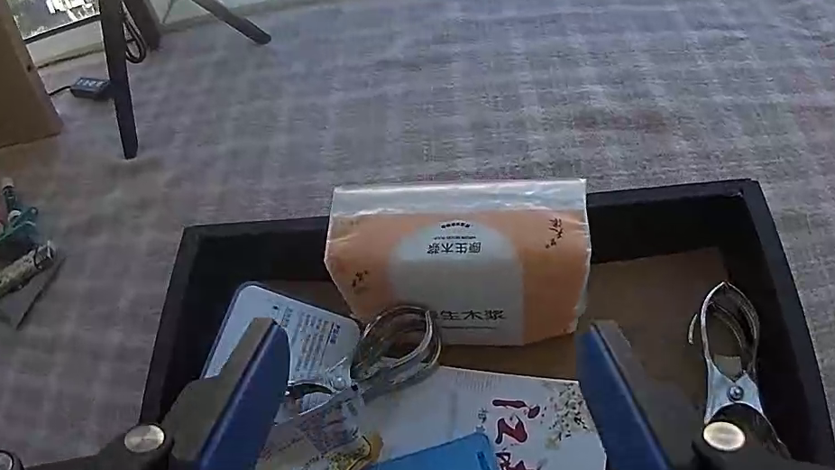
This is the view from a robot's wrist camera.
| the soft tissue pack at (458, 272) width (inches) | 4.2 |
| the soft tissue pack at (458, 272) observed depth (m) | 0.218 |
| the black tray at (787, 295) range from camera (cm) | 21.8 |
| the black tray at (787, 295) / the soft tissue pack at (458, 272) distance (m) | 0.157 |
